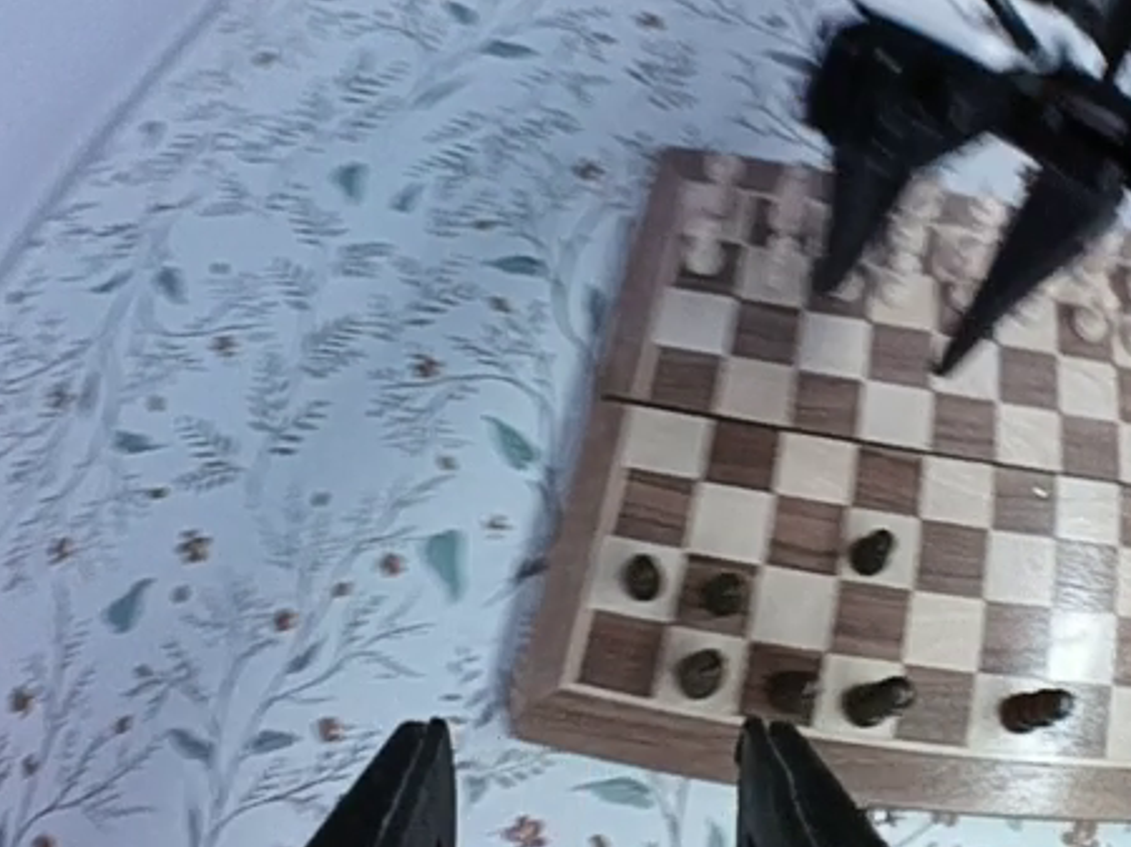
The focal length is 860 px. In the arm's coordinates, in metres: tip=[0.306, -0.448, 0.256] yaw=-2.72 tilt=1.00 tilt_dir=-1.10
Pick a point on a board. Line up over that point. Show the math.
Board: pixel (777, 423)
Spot straight below the gripper: (639, 784)
Gap right in the image ~ 0.061 m
Gap up in the image ~ 0.143 m
Image right, in the arm's axes = (cos(yaw), sin(yaw)) = (cos(-2.72), sin(-2.72)) = (-0.912, -0.409)
Image up, in the arm's axes = (-sin(yaw), cos(yaw)) = (0.409, -0.912)
Move = gap right * image right + gap up * image up = 0.061 * (-0.912, -0.409) + 0.143 * (0.409, -0.912) = (0.003, -0.155) m
Target = tip + move = (0.306, -0.448) + (0.003, -0.155) = (0.309, -0.603) m
Distance to move = sqrt(0.003**2 + (-0.155)**2) = 0.155 m
Lined up to begin with (within 0.02 m)? 0.155 >= 0.02, so no
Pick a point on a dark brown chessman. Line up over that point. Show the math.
Dark brown chessman: pixel (1029, 712)
Spot straight below the gripper: (639, 784)
Gap right in the image ~ 0.144 m
Gap up in the image ~ 0.012 m
Image right, in the arm's axes = (cos(yaw), sin(yaw)) = (cos(-2.72), sin(-2.72)) = (-0.912, -0.409)
Image up, in the arm's axes = (-sin(yaw), cos(yaw)) = (0.409, -0.912)
Move = gap right * image right + gap up * image up = 0.144 * (-0.912, -0.409) + 0.012 * (0.409, -0.912) = (-0.126, -0.070) m
Target = tip + move = (0.306, -0.448) + (-0.126, -0.070) = (0.180, -0.518) m
Distance to move = sqrt((-0.126)**2 + (-0.070)**2) = 0.144 m
Lined up to begin with (within 0.02 m)? 0.144 >= 0.02, so no
